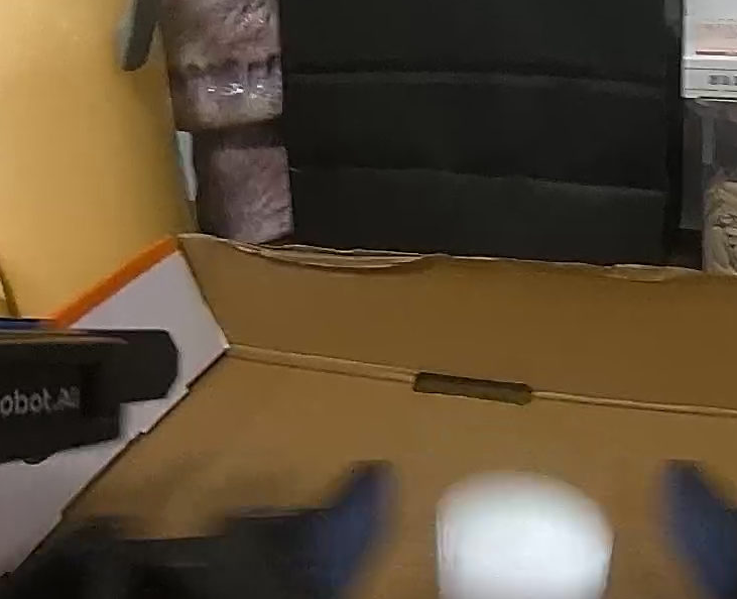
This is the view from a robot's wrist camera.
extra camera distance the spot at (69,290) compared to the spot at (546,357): 94 mm
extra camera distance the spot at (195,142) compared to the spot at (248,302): 147 mm
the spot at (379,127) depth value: 468 mm
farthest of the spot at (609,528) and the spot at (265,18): The spot at (265,18)
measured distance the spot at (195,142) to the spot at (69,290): 165 mm
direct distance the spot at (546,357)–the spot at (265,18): 307 mm
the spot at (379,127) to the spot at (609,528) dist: 296 mm
